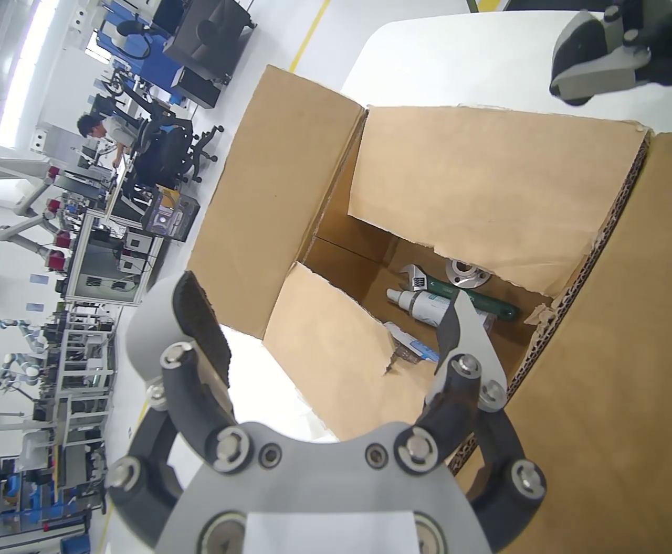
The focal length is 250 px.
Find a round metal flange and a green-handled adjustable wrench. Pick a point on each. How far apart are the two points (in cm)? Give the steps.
Round metal flange: pixel (464, 273), depth ≈ 31.6 cm
Green-handled adjustable wrench: pixel (492, 308), depth ≈ 28.3 cm
Gap across the image ≈ 4.4 cm
Depth gap = 31.6 - 28.3 = 3.3 cm
Distance = √(gap across the image² + depth gap²) = √(4.4² + 3.3²) = 5.5 cm
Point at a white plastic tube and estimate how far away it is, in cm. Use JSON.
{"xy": [420, 303], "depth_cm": 33.9}
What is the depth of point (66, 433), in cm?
350.1
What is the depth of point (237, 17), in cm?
254.8
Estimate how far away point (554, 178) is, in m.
0.161
